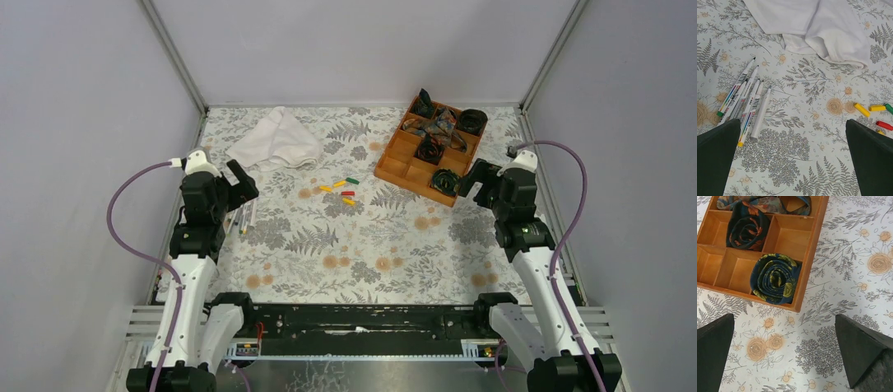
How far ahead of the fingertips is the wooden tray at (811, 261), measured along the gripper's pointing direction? roughly 186 mm
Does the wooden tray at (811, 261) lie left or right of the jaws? right
